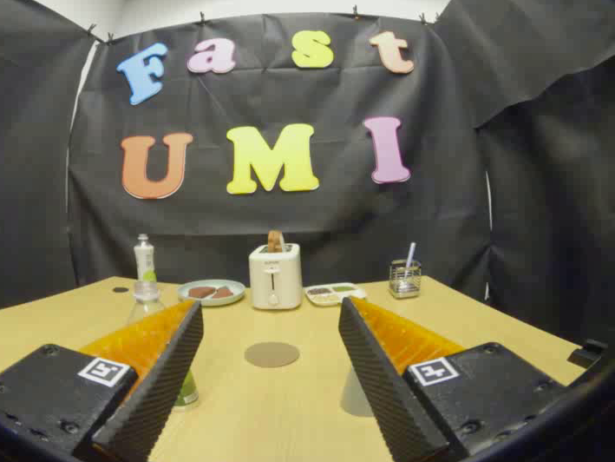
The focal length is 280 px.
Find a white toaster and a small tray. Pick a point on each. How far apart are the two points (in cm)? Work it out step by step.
White toaster: pixel (275, 275), depth ≈ 63.4 cm
Small tray: pixel (333, 293), depth ≈ 68.1 cm
Offset across the image ≈ 17.3 cm
Depth offset = 68.1 - 63.4 = 4.7 cm
Straight-line distance = √(offset across the image² + depth offset²) = √(17.3² + 4.7²) = 17.9 cm
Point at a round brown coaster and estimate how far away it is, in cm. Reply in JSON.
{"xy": [272, 354], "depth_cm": 39.8}
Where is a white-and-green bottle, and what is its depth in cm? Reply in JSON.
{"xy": [144, 258], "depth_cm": 72.6}
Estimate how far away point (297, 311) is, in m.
0.615
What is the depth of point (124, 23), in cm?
124.1
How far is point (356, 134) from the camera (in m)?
1.026
